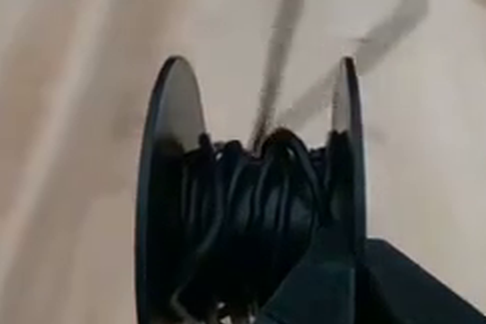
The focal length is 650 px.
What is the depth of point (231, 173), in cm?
12.7
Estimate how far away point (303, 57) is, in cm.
47.0
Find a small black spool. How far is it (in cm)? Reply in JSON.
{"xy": [175, 141], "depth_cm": 12.8}
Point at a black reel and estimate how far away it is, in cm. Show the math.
Position in the image: (237, 205)
Edges: (137, 227), (365, 227)
Span in the image = 365 - 137 = 228 px
True span ≈ 4.0 cm
Depth = focal length · true span / span in the image = 650 · 4.0 / 228 = 11.4 cm
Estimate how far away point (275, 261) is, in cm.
11.9
